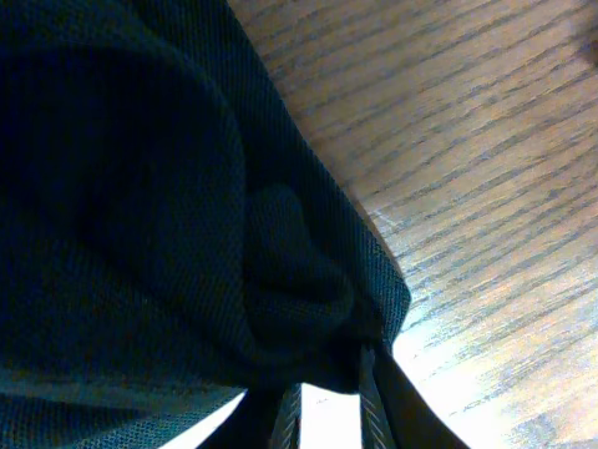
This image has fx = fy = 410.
Q: Tell me the sideways distance I'd have to cover to line up with the dark cloth located at (x=166, y=275). (in cm) Roughly is fine. Just the number. Positive means right.
A: -3
